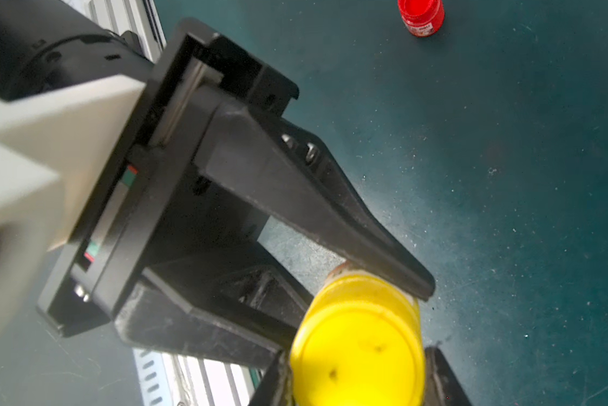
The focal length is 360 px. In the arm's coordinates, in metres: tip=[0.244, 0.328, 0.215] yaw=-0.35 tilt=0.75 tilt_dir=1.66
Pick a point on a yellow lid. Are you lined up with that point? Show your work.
Yellow lid: at (357, 380)
Where the gripper would land, going straight down: (351, 371)
Offset right in the picture ≈ 0.006 m
Offset up in the picture ≈ 0.002 m
Picture right, in the arm's axes = (cos(yaw), sin(yaw)) = (cos(-0.35), sin(-0.35)) = (0.939, -0.343)
Picture up, in the arm's axes = (-sin(yaw), cos(yaw)) = (0.343, 0.939)
Move = offset right · picture right + offset up · picture up = 0.006 · (0.939, -0.343) + 0.002 · (0.343, 0.939) = (0.006, 0.000) m
Goal = tip + move = (0.244, 0.328) + (0.006, 0.000) = (0.250, 0.328) m
Distance to move = √(0.006² + 0.000²) = 0.006 m
Lined up (within 0.02 m)? 0.006 < 0.02, so yes
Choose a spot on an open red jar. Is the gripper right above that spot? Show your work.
Open red jar: at (421, 7)
Where the gripper would land, going straight down: (351, 371)
Offset right in the picture ≈ -0.008 m (measured parallel to the ground, though from here the point appears right of the landing spot)
Offset up in the picture ≈ 0.203 m
Picture right, in the arm's axes = (cos(yaw), sin(yaw)) = (cos(-0.35), sin(-0.35)) = (0.939, -0.343)
Picture up, in the arm's axes = (-sin(yaw), cos(yaw)) = (0.343, 0.939)
Move = offset right · picture right + offset up · picture up = -0.008 · (0.939, -0.343) + 0.203 · (0.343, 0.939) = (0.062, 0.193) m
Goal = tip + move = (0.244, 0.328) + (0.062, 0.193) = (0.306, 0.521) m
Distance to move = √(0.062² + 0.193²) = 0.203 m
Lined up (within 0.02 m)? 0.203 ≥ 0.02, so no
